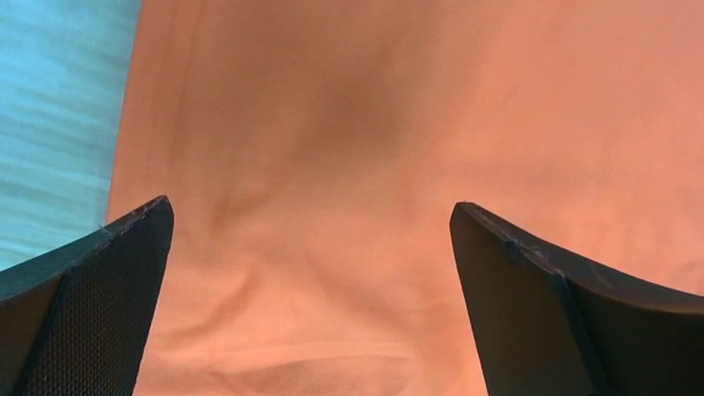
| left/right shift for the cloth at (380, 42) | Right: 2.3 cm |
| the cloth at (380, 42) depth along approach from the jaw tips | 5.4 cm |
